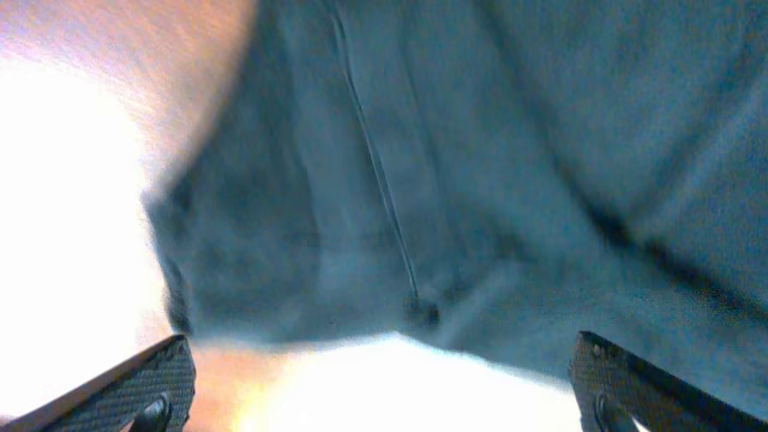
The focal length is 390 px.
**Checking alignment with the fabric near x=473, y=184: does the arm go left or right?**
right

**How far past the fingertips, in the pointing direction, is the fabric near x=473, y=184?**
4.7 inches

